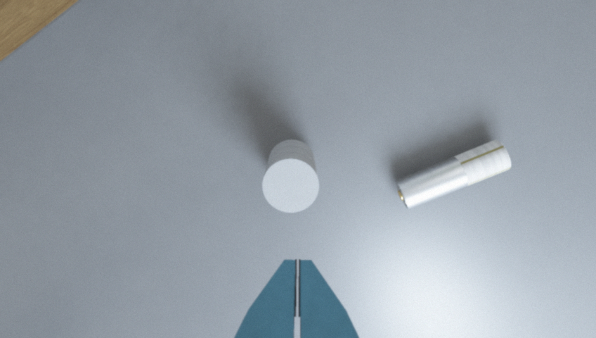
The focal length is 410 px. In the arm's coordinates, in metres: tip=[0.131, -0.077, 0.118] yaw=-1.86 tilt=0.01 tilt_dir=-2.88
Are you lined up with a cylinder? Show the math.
Cylinder: pixel (291, 177)
Going straight down, the gripper lands at: (297, 203)
Error right in the picture ≈ -0.004 m
Error up in the picture ≈ 0.016 m
Picture right, in the arm's axes = (cos(yaw), sin(yaw)) = (cos(-1.86), sin(-1.86)) = (-0.285, -0.958)
Picture up, in the arm's axes = (-sin(yaw), cos(yaw)) = (0.958, -0.285)
Move = error right × picture right + error up × picture up = -0.004 × (-0.285, -0.958) + 0.016 × (0.958, -0.285) = (0.016, -0.001) m
New position = tip + move = (0.131, -0.077) + (0.016, -0.001) = (0.147, -0.078) m
Distance to move = √(0.016² + (-0.001)²) = 0.016 m
Lined up (within 0.02 m)? 0.016 < 0.02, so yes
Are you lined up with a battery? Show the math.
Battery: pixel (453, 174)
Going straight down, the gripper lands at: (297, 203)
Error right in the picture ≈ 0.100 m
Error up in the picture ≈ 0.009 m
Picture right, in the arm's axes = (cos(yaw), sin(yaw)) = (cos(-1.86), sin(-1.86)) = (-0.285, -0.958)
Picture up, in the arm's axes = (-sin(yaw), cos(yaw)) = (0.958, -0.285)
Move = error right × picture right + error up × picture up = 0.100 × (-0.285, -0.958) + 0.009 × (0.958, -0.285) = (-0.020, -0.098) m
New position = tip + move = (0.131, -0.077) + (-0.020, -0.098) = (0.111, -0.175) m
Distance to move = √((-0.020)² + (-0.098)²) = 0.100 m
Lined up (within 0.02 m)? 0.100 ≥ 0.02, so no
